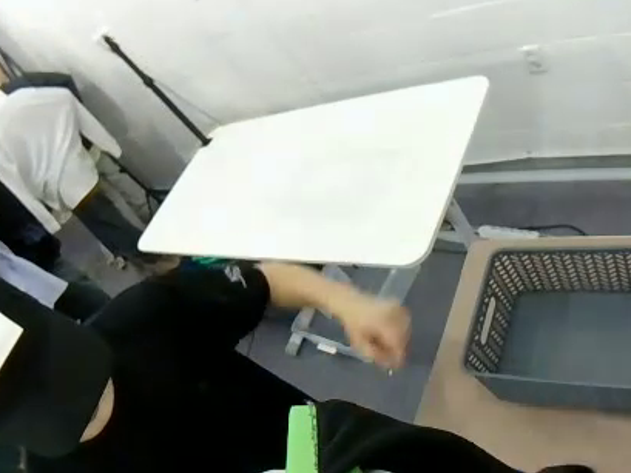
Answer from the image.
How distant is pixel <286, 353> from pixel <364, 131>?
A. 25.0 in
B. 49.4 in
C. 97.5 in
B
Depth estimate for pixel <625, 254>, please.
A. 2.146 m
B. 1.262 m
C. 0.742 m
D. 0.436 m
C
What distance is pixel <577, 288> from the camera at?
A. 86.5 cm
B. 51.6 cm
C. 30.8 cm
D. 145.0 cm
A
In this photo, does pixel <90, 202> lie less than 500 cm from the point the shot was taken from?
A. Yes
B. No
A
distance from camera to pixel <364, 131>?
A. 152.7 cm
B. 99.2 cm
A
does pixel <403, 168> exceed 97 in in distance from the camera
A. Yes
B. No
B
